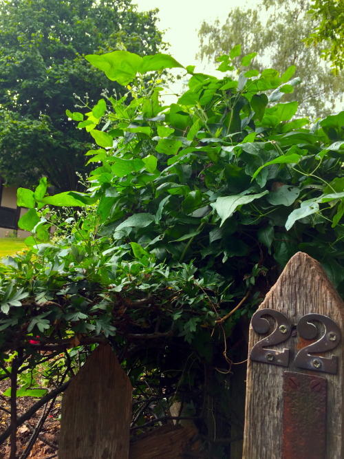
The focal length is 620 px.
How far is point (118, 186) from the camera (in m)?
0.905
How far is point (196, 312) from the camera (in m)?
0.788
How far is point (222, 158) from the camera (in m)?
0.852
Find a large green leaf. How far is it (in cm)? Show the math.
Location: (117, 65)
Opposite edges: (85, 58), (138, 69)
Apparent span = sqrt((138 - 85)^2 + (69 - 58)^2) = 54 px
Physical span ≈ 7.5 cm
Distance from the camera = focal length * physical span / apparent span = 620 * 7.5 / 54 = 86.1 cm
